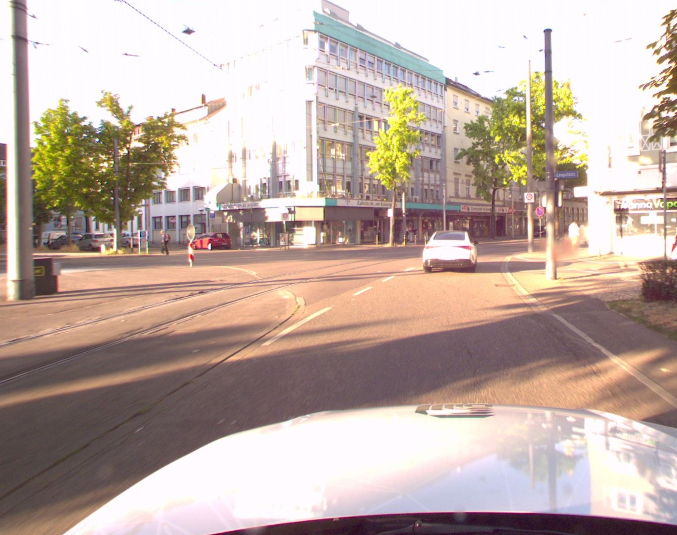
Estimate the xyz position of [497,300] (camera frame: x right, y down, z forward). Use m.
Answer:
(3.42, 0.72, 9.74)

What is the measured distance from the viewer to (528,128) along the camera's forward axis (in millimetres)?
26239

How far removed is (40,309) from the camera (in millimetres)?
11106

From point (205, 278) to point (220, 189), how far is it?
106ft

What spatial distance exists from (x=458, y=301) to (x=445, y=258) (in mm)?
5471

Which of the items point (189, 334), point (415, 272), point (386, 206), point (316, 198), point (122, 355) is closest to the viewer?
point (122, 355)

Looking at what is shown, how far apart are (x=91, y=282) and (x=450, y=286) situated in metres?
10.6

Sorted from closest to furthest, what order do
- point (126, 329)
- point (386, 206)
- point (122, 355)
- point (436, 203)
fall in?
point (122, 355) < point (126, 329) < point (386, 206) < point (436, 203)

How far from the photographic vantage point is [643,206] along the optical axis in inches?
831

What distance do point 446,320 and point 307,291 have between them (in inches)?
202

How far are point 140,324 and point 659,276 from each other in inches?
367

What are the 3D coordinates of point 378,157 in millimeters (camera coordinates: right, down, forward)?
(3739, -9794, 42220)

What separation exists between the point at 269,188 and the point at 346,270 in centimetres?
2911

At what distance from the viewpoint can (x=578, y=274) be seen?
14633 millimetres

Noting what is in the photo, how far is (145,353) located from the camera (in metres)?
6.78

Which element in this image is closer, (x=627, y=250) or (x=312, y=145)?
(x=627, y=250)

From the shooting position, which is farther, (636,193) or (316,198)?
(316,198)

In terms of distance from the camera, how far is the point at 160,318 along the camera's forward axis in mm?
9266

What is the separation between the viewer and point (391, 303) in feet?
32.5

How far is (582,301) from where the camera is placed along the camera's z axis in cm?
882

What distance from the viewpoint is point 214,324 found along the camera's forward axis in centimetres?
853

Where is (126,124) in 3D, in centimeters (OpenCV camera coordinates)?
(-1470, -1031, 3782)

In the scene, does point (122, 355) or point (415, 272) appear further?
point (415, 272)
